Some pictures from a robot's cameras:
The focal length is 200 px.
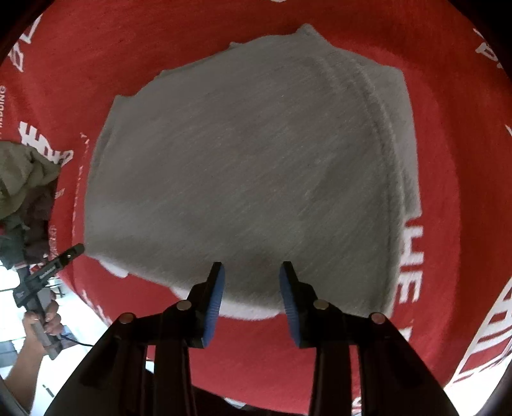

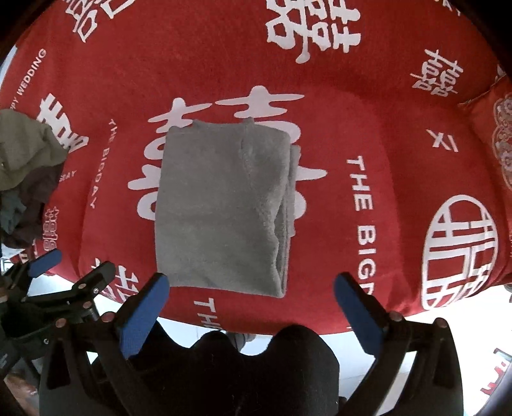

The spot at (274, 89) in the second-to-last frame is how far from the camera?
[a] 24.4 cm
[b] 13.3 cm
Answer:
b
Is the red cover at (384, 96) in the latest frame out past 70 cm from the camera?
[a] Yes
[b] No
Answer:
b
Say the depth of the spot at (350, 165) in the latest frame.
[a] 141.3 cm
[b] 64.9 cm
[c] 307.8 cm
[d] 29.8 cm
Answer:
d
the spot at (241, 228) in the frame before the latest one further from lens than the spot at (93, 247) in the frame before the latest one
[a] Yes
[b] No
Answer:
b
